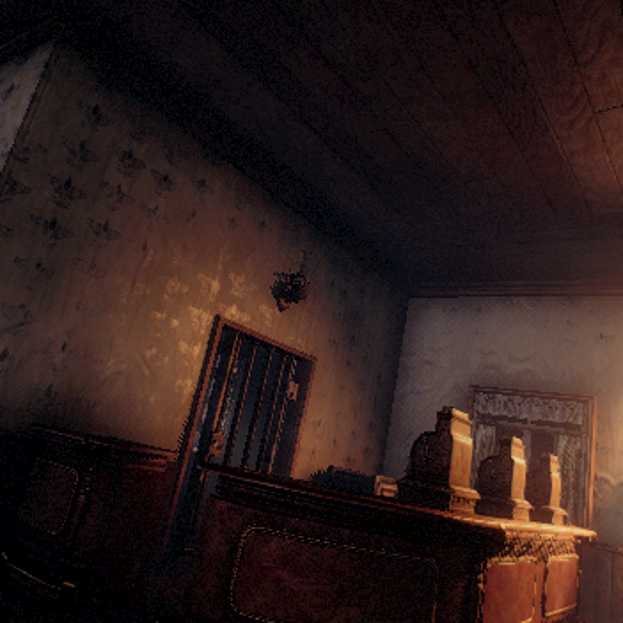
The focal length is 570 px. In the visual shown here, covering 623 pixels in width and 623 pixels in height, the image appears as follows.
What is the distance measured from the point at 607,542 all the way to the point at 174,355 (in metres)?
5.09

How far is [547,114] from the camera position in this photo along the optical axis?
4.24 meters

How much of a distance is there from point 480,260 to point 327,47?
13.3 feet

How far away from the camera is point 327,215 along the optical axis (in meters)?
6.85

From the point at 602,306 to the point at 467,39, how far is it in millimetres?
4617

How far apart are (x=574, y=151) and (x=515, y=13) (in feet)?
5.38

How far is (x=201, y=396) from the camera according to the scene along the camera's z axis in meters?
5.37

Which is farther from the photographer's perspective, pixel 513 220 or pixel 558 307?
pixel 558 307

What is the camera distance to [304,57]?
13.8ft

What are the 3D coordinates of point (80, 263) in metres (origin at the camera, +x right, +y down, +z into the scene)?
(-1.78, -0.38, 4.45)

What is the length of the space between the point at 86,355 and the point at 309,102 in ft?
9.03

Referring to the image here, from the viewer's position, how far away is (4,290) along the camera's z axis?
4014mm

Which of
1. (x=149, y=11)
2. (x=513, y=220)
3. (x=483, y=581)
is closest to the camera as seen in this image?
(x=483, y=581)

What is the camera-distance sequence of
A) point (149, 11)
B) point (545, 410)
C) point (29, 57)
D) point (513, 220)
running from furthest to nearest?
point (545, 410), point (513, 220), point (29, 57), point (149, 11)

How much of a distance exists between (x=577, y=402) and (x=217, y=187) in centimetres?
491

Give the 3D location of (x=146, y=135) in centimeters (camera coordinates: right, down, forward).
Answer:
(-143, -154, 490)

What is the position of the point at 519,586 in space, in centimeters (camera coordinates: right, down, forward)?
(139, 182, 386)

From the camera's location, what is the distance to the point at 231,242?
5.73 metres

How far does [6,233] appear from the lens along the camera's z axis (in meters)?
4.01

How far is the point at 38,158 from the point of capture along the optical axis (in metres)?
4.17

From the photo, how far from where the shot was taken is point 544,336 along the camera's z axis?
737 cm

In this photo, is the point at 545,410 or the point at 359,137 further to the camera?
the point at 545,410

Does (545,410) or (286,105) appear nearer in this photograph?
(286,105)
